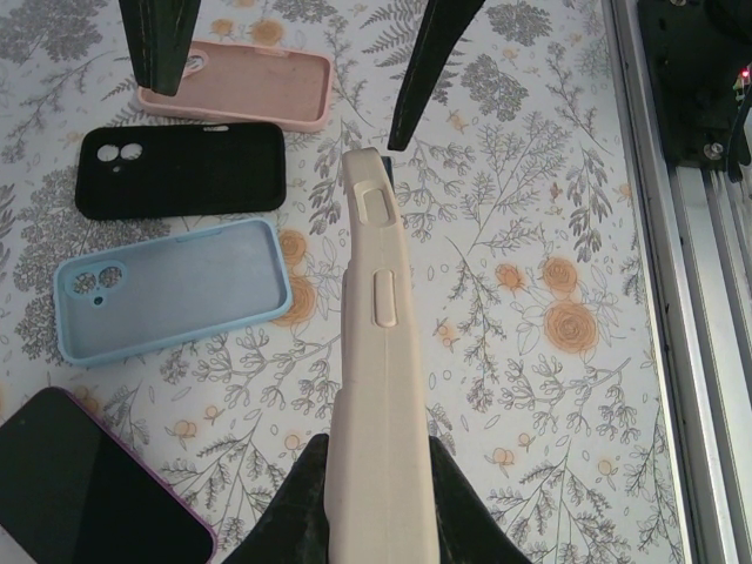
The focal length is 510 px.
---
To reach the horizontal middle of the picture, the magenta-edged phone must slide right.
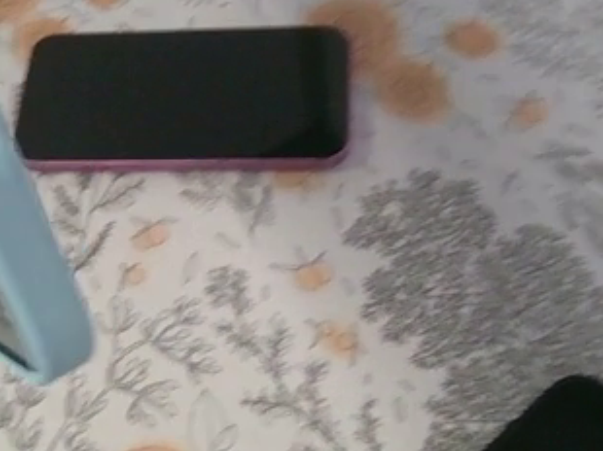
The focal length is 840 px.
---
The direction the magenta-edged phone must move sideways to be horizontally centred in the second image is right.
